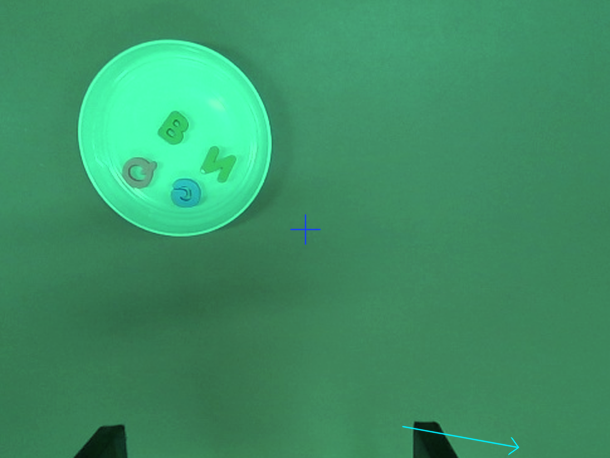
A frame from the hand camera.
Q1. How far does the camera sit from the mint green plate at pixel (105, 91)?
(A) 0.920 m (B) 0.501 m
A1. B

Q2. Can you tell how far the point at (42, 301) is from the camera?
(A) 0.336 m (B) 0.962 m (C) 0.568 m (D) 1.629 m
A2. C

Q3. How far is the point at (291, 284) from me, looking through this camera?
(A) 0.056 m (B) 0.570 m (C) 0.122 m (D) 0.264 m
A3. B

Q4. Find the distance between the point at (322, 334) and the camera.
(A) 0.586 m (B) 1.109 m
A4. A

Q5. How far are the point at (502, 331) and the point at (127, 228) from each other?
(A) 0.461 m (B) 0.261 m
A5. A

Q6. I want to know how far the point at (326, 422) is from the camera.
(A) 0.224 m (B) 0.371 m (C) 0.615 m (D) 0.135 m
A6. C

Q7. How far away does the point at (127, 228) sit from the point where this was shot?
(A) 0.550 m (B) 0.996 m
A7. A

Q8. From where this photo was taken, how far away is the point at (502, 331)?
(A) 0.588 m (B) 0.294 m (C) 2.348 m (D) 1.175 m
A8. A

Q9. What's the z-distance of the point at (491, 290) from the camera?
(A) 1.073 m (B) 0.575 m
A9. B

